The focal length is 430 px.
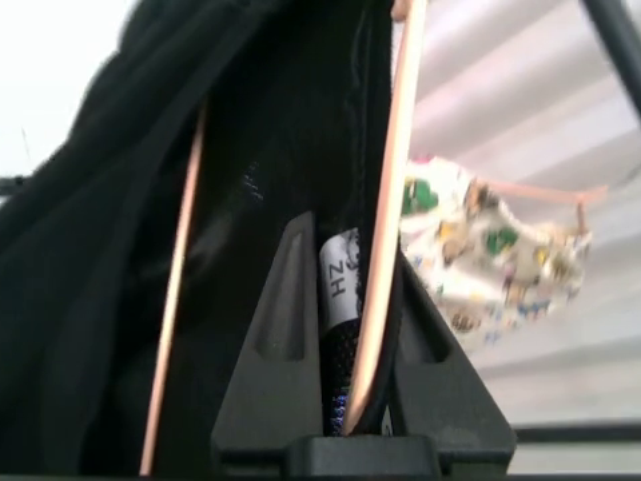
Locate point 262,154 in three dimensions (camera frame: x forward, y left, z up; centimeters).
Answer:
(15.8, 2.1, 3.2)

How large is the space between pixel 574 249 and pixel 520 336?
27.01 inches

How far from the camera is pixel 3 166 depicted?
100.3cm

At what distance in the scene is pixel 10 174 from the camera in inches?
39.65

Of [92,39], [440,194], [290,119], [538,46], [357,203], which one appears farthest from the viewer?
[92,39]

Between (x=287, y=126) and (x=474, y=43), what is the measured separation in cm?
109.3

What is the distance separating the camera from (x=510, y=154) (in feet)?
3.459

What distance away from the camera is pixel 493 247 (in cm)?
48.7

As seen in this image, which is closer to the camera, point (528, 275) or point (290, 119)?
point (290, 119)

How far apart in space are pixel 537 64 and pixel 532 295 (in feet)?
2.221

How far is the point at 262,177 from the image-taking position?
15.6 cm

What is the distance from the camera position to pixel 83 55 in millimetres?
1248

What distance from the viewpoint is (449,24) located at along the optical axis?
110.9 cm

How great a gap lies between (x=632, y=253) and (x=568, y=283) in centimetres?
52.4

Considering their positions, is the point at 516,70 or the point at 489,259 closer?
the point at 489,259

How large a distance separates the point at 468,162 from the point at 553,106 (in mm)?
225

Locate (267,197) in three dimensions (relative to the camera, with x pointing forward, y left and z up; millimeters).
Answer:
(152, 19, 16)

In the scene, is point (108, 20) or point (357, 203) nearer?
point (357, 203)

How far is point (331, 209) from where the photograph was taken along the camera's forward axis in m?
0.123

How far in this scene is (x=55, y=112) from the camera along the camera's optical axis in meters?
1.135

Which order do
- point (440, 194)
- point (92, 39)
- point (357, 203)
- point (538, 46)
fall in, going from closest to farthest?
point (357, 203)
point (440, 194)
point (538, 46)
point (92, 39)

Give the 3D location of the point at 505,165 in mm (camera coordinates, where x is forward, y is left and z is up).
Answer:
(1067, -448, 184)

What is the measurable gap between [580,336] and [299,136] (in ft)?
3.531
